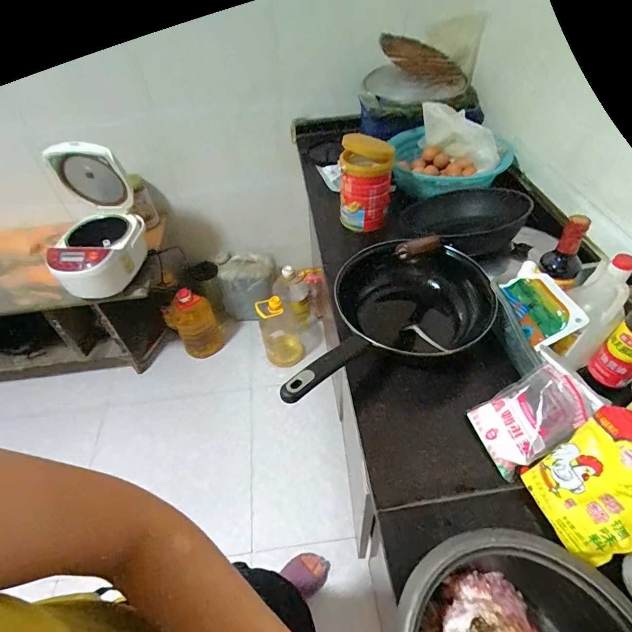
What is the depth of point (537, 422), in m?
0.55
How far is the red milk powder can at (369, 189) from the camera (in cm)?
99.4
